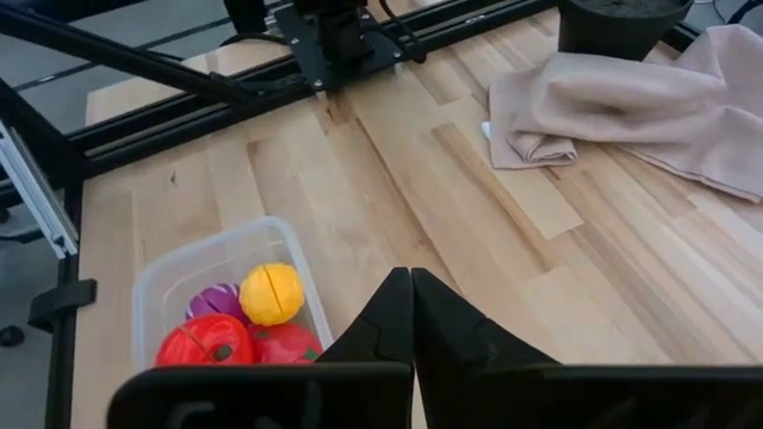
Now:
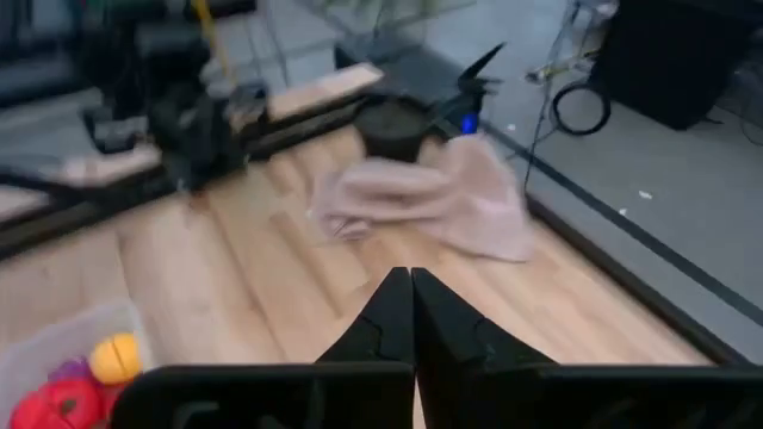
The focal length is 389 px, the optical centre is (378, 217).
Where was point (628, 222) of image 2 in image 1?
out of view
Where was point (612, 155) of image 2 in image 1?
out of view
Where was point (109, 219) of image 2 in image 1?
[238, 125]
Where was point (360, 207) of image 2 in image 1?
[565, 122]
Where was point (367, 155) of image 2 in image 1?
[572, 50]
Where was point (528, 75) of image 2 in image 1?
out of view
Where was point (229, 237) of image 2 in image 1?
[381, 153]
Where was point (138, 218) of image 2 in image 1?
[270, 125]
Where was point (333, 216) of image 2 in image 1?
[523, 132]
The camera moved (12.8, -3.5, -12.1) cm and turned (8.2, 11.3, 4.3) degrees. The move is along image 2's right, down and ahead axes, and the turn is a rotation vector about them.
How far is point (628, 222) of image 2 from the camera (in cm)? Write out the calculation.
In image 1: out of view, so can't triangulate
Depth ~ 172.5 cm
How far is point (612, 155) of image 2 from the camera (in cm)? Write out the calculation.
In image 1: out of view, so can't triangulate
Depth ~ 202.9 cm
